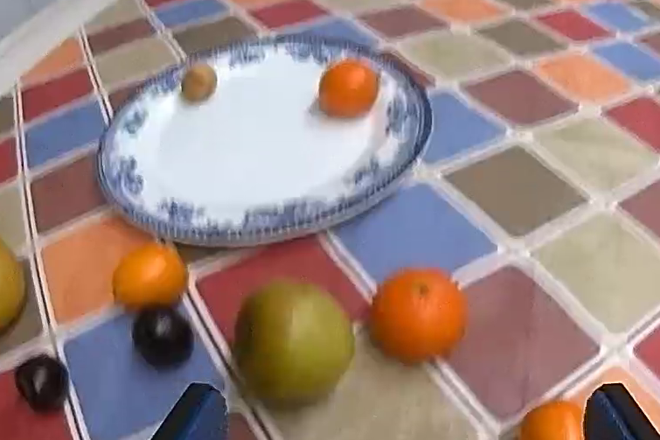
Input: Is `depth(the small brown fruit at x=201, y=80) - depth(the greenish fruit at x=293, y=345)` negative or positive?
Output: positive
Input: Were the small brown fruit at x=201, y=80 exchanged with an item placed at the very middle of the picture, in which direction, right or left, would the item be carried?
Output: left
